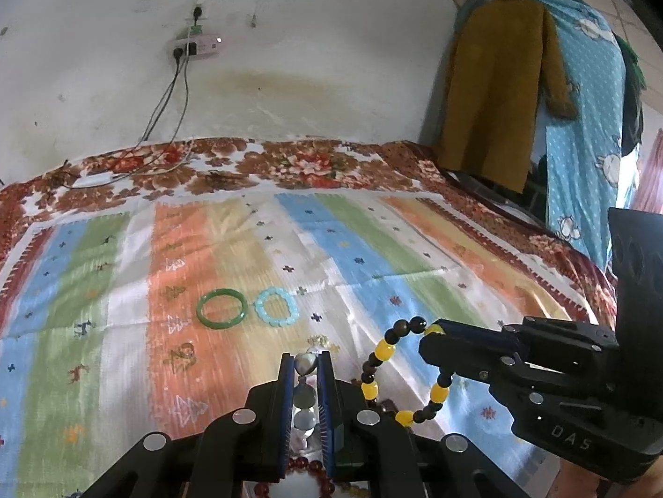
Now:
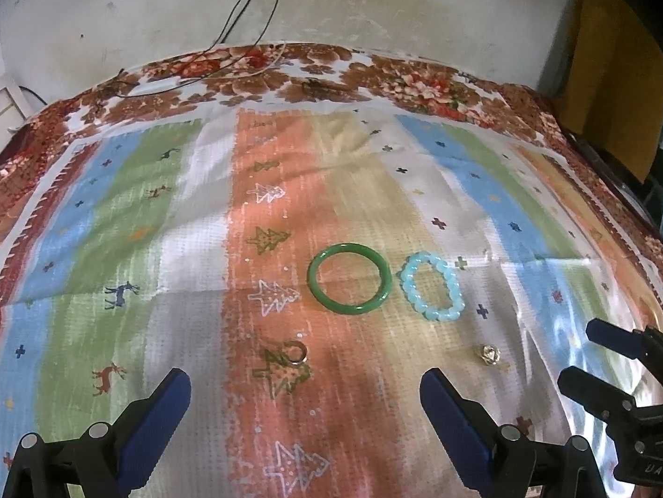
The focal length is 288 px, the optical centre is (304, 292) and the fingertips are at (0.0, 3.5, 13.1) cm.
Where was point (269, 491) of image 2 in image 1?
[173, 422]
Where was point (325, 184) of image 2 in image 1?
[212, 255]
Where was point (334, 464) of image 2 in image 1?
[210, 406]
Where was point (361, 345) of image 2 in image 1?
[227, 344]
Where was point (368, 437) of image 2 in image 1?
[231, 391]
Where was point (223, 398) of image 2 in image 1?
[146, 375]
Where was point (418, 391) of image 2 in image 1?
[263, 365]
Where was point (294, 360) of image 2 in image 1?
[187, 354]
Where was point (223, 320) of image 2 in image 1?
[147, 337]
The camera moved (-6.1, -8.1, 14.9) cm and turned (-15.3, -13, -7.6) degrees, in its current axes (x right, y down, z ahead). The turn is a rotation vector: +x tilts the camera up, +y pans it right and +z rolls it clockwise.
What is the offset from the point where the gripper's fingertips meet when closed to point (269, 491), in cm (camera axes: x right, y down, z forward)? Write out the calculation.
Same point in image 1: (173, 422)
Lens distortion: too large to triangulate
Depth by eye ~ 15.0 cm
Right of the camera ~ -2.2 cm
Down from the camera ~ 12.5 cm
From the fingertips = (right, down, depth) - fingertips = (-2.2, 12.5, 15.0) - (0.0, 3.5, 13.1) = (-2.2, 9.0, 1.9) cm
Would the fingertips close on that exact spot? no
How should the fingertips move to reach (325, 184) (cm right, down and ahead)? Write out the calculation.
Same point in image 1: (212, 255)
Lens distortion: too large to triangulate
Depth by eye ~ 33.2 cm
Right of the camera ~ 2.5 cm
Down from the camera ~ -13.1 cm
From the fingertips = (right, down, depth) - fingertips = (2.5, -13.1, 33.2) - (0.0, 3.5, 13.1) = (2.5, -16.6, 20.1) cm
Would the fingertips close on that exact spot? no
